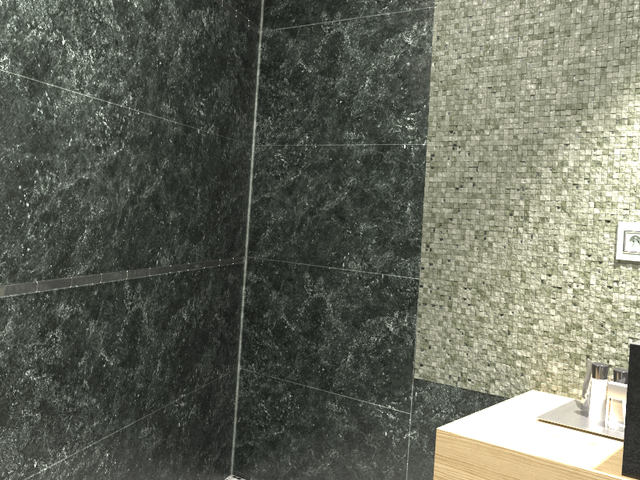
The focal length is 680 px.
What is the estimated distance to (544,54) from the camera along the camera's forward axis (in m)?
2.38

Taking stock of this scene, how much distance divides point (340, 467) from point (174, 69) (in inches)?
70.5

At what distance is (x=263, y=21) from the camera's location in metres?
3.39

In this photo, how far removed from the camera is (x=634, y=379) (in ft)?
5.16

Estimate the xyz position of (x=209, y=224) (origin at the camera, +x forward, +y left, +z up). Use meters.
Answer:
(3.03, 0.47, 0.07)

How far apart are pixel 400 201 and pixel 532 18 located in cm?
89

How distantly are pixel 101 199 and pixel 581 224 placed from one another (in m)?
1.59

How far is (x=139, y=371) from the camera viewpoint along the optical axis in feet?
8.49

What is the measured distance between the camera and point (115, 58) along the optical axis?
228 centimetres

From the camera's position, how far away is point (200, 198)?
2.93 metres

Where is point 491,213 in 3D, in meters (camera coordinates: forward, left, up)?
(2.52, -0.65, 0.10)

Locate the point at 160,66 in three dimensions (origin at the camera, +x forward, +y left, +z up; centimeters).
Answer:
(255, 57, 63)

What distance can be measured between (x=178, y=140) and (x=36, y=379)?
1.05 metres

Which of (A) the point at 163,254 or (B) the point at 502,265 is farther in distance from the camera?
(A) the point at 163,254

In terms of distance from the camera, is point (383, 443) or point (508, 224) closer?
point (508, 224)

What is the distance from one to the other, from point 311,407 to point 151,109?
1482mm

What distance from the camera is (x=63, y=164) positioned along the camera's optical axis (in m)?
2.09

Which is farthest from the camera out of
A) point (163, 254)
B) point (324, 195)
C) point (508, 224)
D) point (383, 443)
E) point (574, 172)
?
point (324, 195)

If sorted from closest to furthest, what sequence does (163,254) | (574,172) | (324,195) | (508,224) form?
1. (574,172)
2. (508,224)
3. (163,254)
4. (324,195)

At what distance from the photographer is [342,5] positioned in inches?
120

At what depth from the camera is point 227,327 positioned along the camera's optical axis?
3313 mm

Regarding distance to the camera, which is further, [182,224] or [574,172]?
[182,224]

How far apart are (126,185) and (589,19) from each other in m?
1.70
